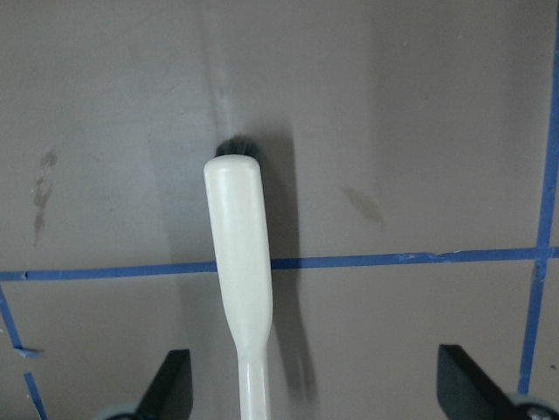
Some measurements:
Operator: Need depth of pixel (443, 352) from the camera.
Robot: I'd say 14.1cm.
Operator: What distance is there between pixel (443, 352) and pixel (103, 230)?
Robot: 30.2cm
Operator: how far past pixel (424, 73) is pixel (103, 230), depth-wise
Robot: Roughly 6.5cm farther from the camera.
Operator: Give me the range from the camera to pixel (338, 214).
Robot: Approximately 32.8cm.
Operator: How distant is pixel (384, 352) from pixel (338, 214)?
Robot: Around 13.6cm, point to point.
